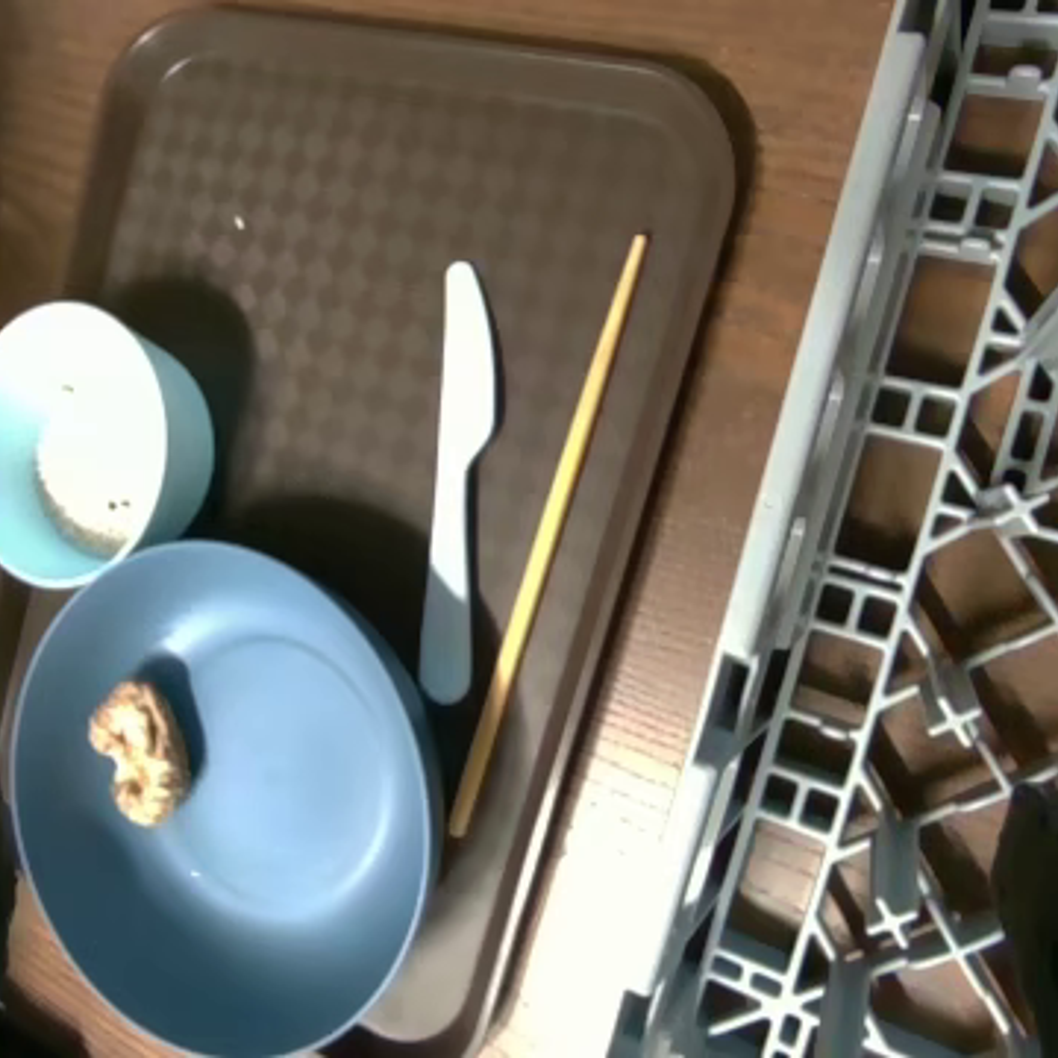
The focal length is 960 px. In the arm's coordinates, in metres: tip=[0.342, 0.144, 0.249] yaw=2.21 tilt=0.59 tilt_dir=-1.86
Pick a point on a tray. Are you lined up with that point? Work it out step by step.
Tray: pixel (333, 157)
Spot straight below the gripper: (760, 676)
Gap right in the picture ≈ -0.185 m
Gap up in the picture ≈ 0.201 m
Picture right, in the arm's axes = (cos(yaw), sin(yaw)) = (cos(2.21), sin(2.21)) = (-0.597, 0.803)
Picture up, in the arm's axes = (-sin(yaw), cos(yaw)) = (-0.803, -0.597)
Move = gap right × picture right + gap up × picture up = -0.185 × (-0.597, 0.803) + 0.201 × (-0.803, -0.597) = (-0.051, -0.269) m
Target = tip + move = (0.342, 0.144) + (-0.051, -0.269) = (0.291, -0.125) m
Length of the move = √((-0.051)² + (-0.269)²) = 0.274 m
Lined up (within 0.02 m)? 0.274 ≥ 0.02, so no
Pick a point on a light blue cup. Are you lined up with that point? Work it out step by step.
Light blue cup: pixel (66, 348)
Spot straight below the gripper: (760, 676)
Gap right in the picture ≈ -0.313 m
Gap up in the picture ≈ 0.125 m
Picture right, in the arm's axes = (cos(yaw), sin(yaw)) = (cos(2.21), sin(2.21)) = (-0.597, 0.803)
Picture up, in the arm's axes = (-sin(yaw), cos(yaw)) = (-0.803, -0.597)
Move = gap right × picture right + gap up × picture up = -0.313 × (-0.597, 0.803) + 0.125 × (-0.803, -0.597) = (0.086, -0.326) m
Target = tip + move = (0.342, 0.144) + (0.086, -0.326) = (0.428, -0.182) m
Length of the move = √(0.086² + (-0.326)²) = 0.337 m
Lined up (within 0.02 m)? 0.337 ≥ 0.02, so no
